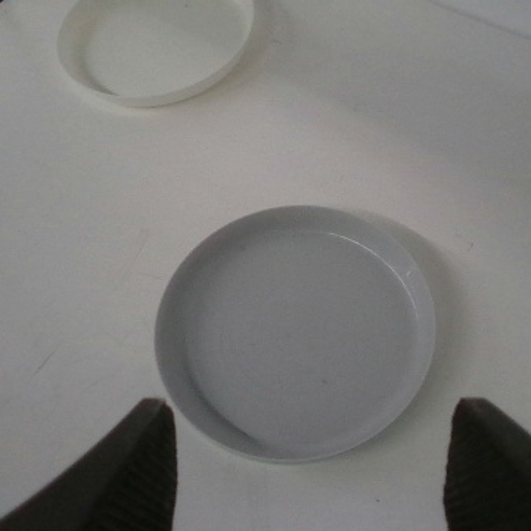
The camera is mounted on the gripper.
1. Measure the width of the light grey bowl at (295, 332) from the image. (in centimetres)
About 18.3 centimetres
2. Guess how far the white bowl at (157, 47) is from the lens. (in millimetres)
About 620 millimetres
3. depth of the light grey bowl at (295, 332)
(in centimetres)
About 44.4 centimetres
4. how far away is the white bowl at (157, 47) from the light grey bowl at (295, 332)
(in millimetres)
About 327 millimetres
